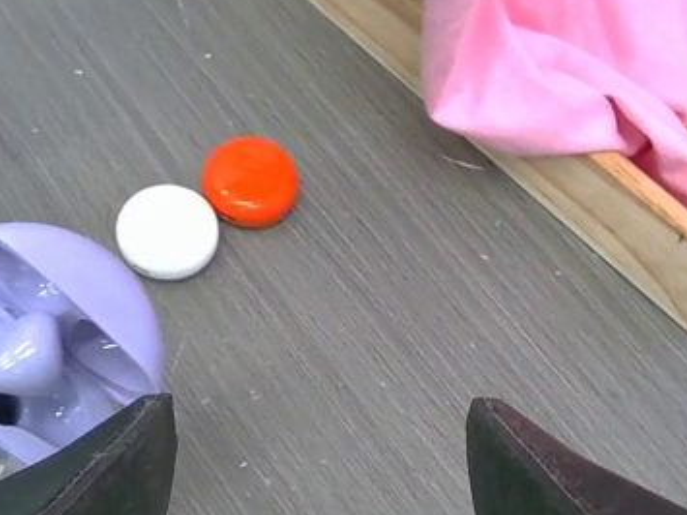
How far from the camera would you say the spot at [169, 202] is? I need it in inches.
14.7 inches
At what distance from the camera does the spot at [378, 399] appear? I need it in inches.
14.3 inches
In this image, which is closer: the spot at [124, 31] or the spot at [467, 111]?
The spot at [467, 111]
Please report the distance between the lens and the spot at [606, 194]. I need it in inches.
15.7 inches
